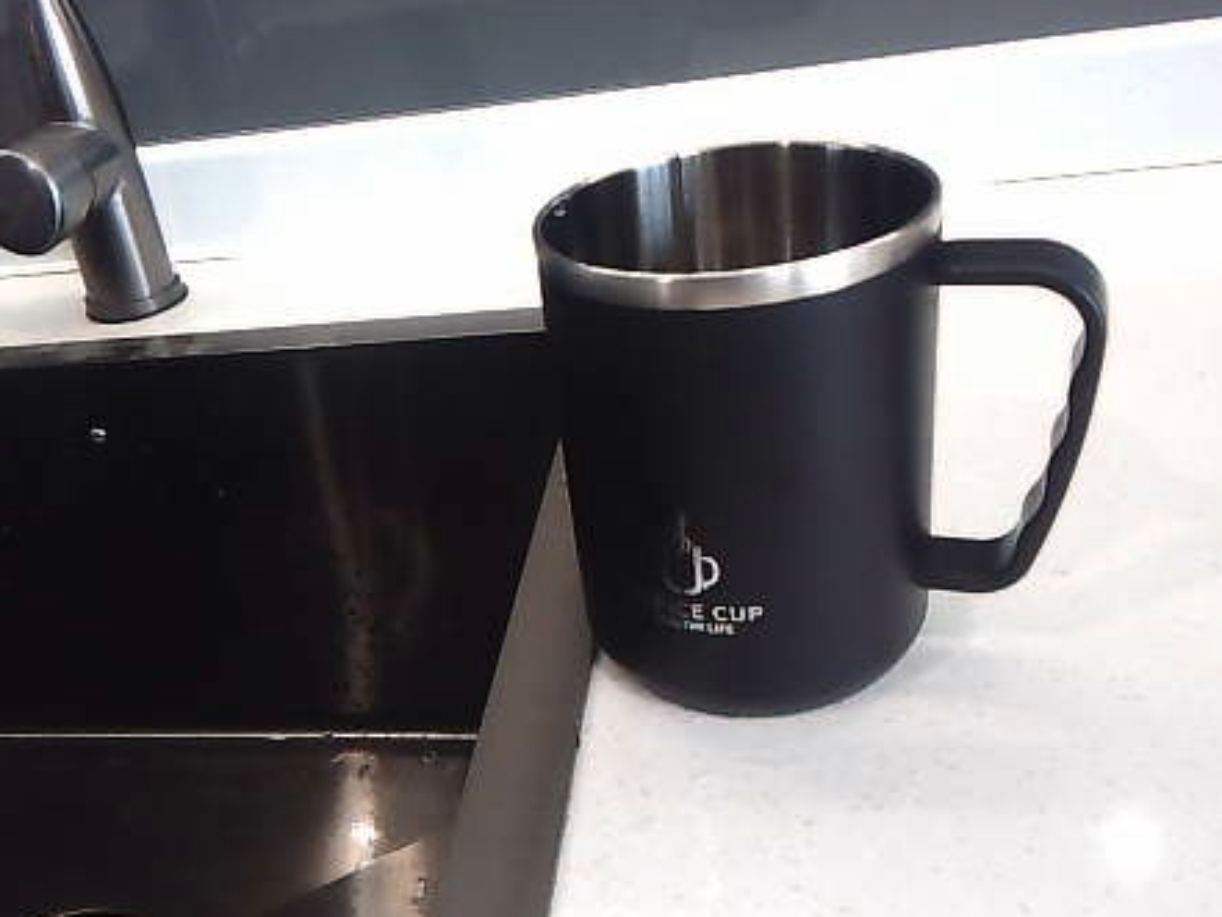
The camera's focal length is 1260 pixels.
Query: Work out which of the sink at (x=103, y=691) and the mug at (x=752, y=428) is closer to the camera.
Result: mug
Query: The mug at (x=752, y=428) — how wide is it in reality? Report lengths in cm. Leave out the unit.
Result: 11.0
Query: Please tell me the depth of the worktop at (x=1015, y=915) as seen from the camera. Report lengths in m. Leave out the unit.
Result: 0.237
